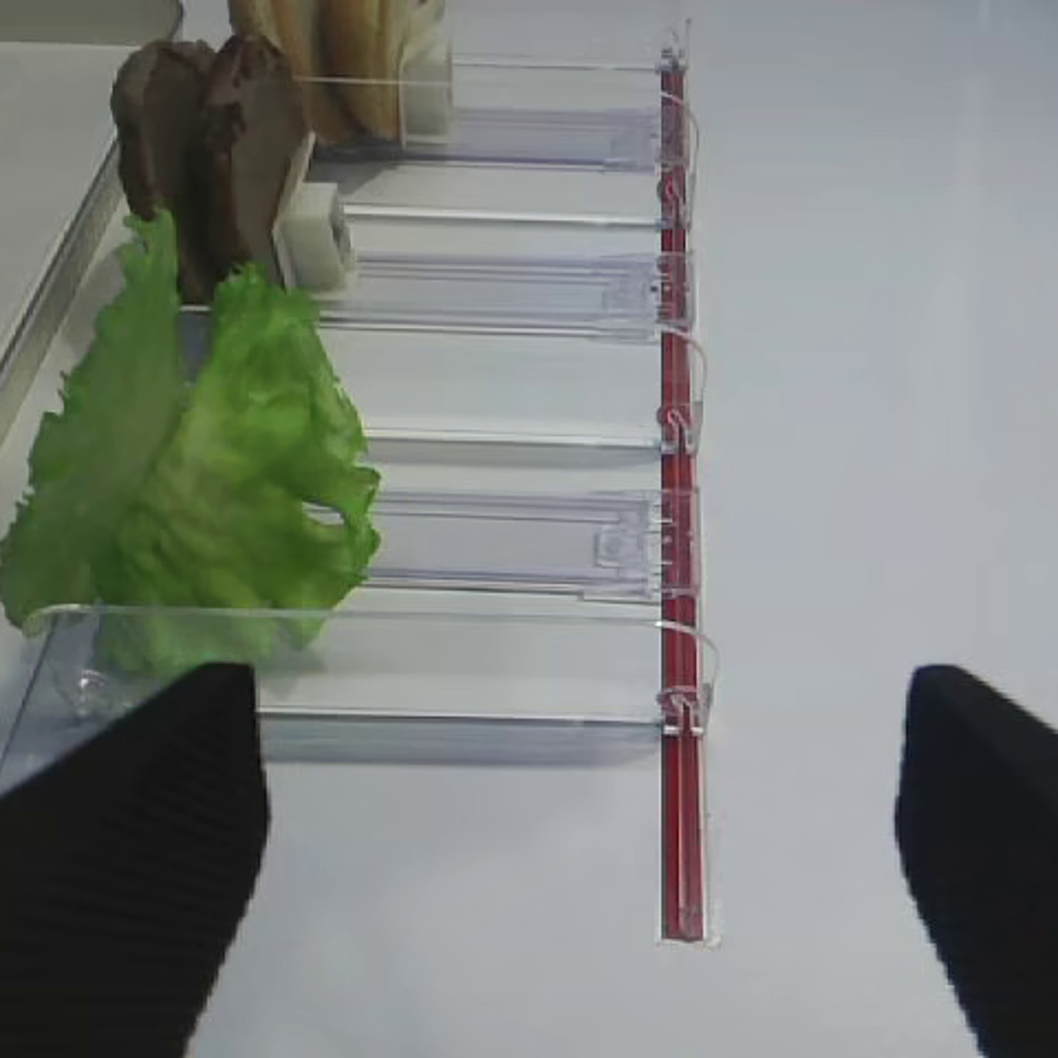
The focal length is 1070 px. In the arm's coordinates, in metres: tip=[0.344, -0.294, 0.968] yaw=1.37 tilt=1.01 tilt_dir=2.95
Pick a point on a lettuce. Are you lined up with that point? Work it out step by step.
Lettuce: pixel (190, 472)
Where the gripper would land if lowered straight down: (591, 1016)
Offset right in the image ≈ -0.105 m
Offset up in the image ≈ 0.121 m
Image right, in the arm's axes = (cos(yaw), sin(yaw)) = (cos(1.37), sin(1.37)) = (0.199, 0.980)
Image up, in the arm's axes = (-sin(yaw), cos(yaw)) = (-0.980, 0.199)
Move = offset right × image right + offset up × image up = -0.105 × (0.199, 0.980) + 0.121 × (-0.980, 0.199) = (-0.139, -0.079) m
New position = tip + move = (0.344, -0.294) + (-0.139, -0.079) = (0.205, -0.373) m
Distance to move = √((-0.139)² + (-0.079)²) = 0.160 m
Lined up (within 0.02 m)? 0.160 ≥ 0.02, so no
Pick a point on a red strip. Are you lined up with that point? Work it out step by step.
Red strip: pixel (684, 664)
Where the gripper would land if lowered straight down: (591, 1016)
Offset right in the image ≈ 0.028 m
Offset up in the image ≈ 0.094 m
Image right, in the arm's axes = (cos(yaw), sin(yaw)) = (cos(1.37), sin(1.37)) = (0.199, 0.980)
Image up, in the arm's axes = (-sin(yaw), cos(yaw)) = (-0.980, 0.199)
Move = offset right × image right + offset up × image up = 0.028 × (0.199, 0.980) + 0.094 × (-0.980, 0.199) = (-0.087, 0.046) m
New position = tip + move = (0.344, -0.294) + (-0.087, 0.046) = (0.257, -0.248) m
Distance to move = √((-0.087)² + 0.046²) = 0.098 m
Lined up (within 0.02 m)? 0.098 ≥ 0.02, so no
